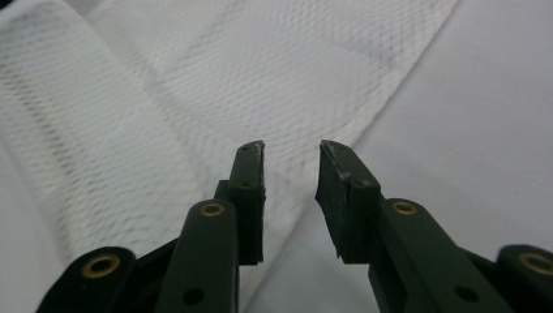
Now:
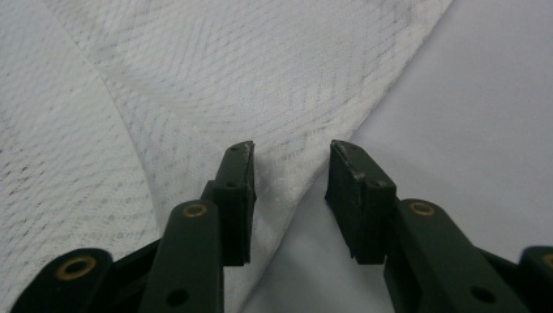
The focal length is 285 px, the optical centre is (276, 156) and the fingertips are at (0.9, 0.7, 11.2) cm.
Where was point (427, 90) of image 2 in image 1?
[405, 118]
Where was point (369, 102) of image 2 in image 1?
[362, 126]
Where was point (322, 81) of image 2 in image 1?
[326, 110]
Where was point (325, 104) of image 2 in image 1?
[328, 127]
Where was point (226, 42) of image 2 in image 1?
[251, 81]
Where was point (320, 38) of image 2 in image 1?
[324, 79]
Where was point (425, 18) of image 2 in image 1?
[402, 66]
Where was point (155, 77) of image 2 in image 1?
[196, 105]
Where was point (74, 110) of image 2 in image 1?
[135, 129]
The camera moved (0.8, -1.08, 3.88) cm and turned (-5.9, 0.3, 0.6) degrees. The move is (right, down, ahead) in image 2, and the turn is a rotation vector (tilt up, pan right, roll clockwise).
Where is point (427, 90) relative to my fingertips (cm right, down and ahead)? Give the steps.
Match in image 1: (405, 118)
Lens distortion: small
Without the rotation = (405, 118) rotated by (5.9, -0.3, -0.6) degrees = (405, 86)
Parallax in x = 405 - 427 = -22 px
Pixels from centre = 405 - 276 = 129 px
Depth = (focal length × move right - pixels from centre × move ahead) / parallax = (285 × 0.8 - 129 × 3.88) / (-22) = (228 - 500.52) / (-22) = -272.52 / (-22) = 12.4 cm
Right of the camera = (x - centre x) × depth / focal length = (427 - 276) × 12.4 / 285 = 6.6 cm
Down from the camera = (y - centre y) × depth / focal length = (90 - 156) × 12.4 / 285 = -2.9 cm
From the fingertips = (right, down, depth) - fingertips = (6.6, -2.9, 12.4) - (0.9, 0.7, 11.2) = (5.7, -3.6, 1.2) cm
Between the fingers? no
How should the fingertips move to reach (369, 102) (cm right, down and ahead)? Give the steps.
Match in image 1: (362, 126)
Lens distortion: small
Without the rotation = (362, 126) rotated by (5.9, -0.3, -0.6) degrees = (361, 95)
Parallax in x = 361 - 369 = -8 px, too small to triangulate
Depth ≈ 12.2 cm
Right of the camera = (x - centre x) × depth / focal length = (369 - 276) × 12.2 / 285 = 4.0 cm
Down from the camera = (y - centre y) × depth / focal length = (102 - 156) × 12.2 / 285 = -2.3 cm
From the fingertips = (right, down, depth) - fingertips = (4.0, -2.3, 12.2) - (0.9, 0.7, 11.2) = (3.1, -3.0, 1.0) cm
Between the fingers? no
